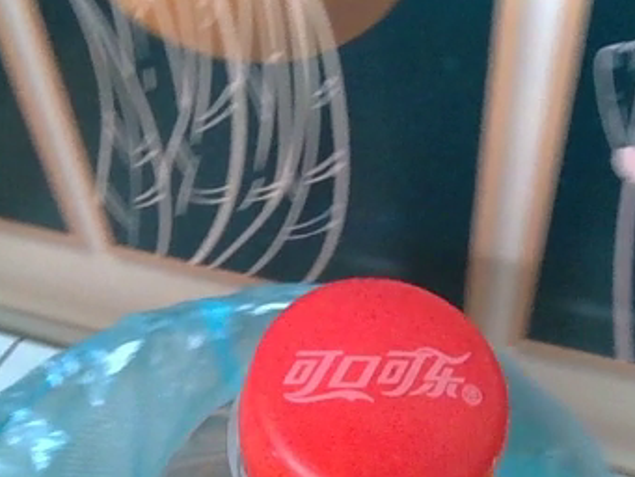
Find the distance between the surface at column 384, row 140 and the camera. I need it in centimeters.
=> 46.7 centimetres
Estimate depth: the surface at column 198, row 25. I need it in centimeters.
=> 46.2 centimetres
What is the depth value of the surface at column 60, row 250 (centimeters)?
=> 67.3 centimetres
